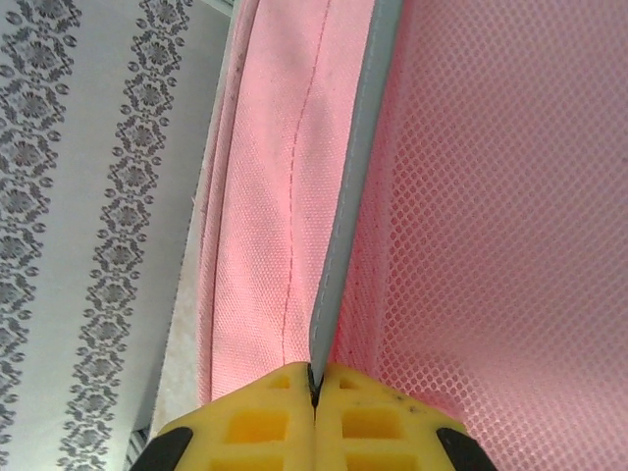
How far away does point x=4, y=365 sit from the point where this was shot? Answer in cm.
50.4
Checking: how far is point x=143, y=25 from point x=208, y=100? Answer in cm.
13.2
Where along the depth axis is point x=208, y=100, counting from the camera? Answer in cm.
61.2
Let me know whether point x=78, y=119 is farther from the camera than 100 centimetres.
No.
